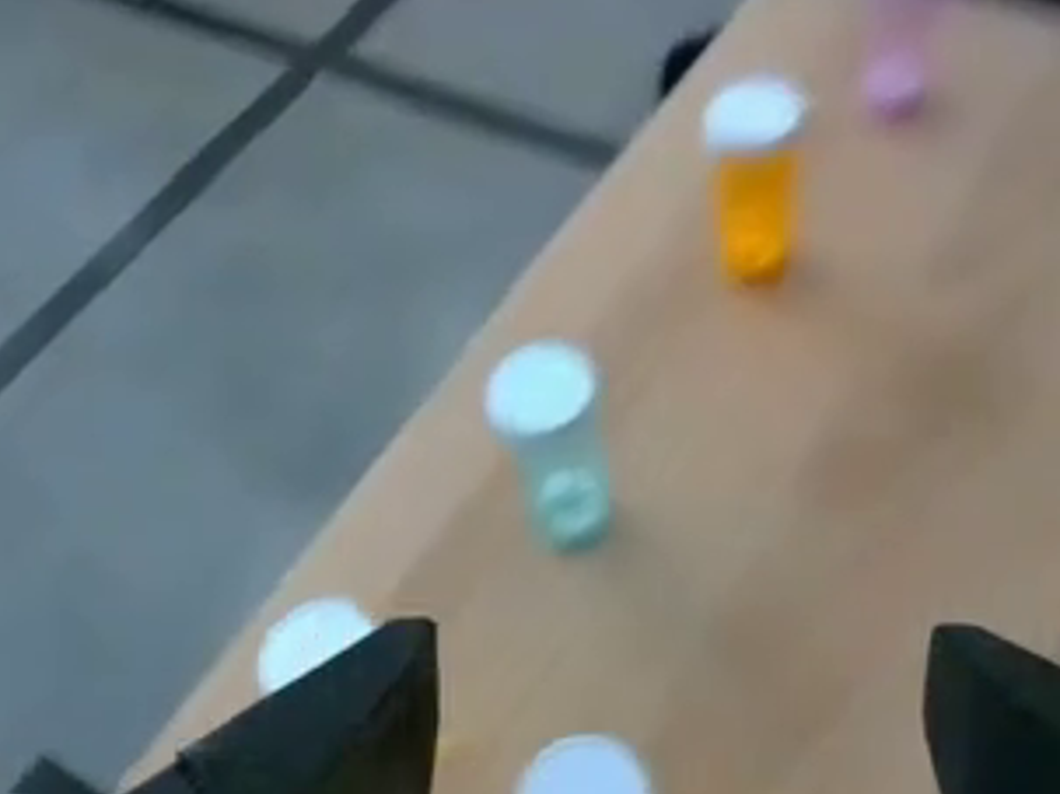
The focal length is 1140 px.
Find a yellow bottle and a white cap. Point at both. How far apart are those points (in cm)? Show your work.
Yellow bottle: pixel (753, 117), depth: about 31.7 cm
White cap: pixel (582, 788), depth: about 22.1 cm
Gap across the image: about 16.8 cm
Depth gap = 31.7 - 22.1 = 9.6 cm
Distance = sqrt(gap across the image^2 + depth gap^2) = sqrt(16.8^2 + 9.6^2) = 19.3 cm
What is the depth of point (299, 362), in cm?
167.9
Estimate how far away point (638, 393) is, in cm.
34.5
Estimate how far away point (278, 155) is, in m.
1.93
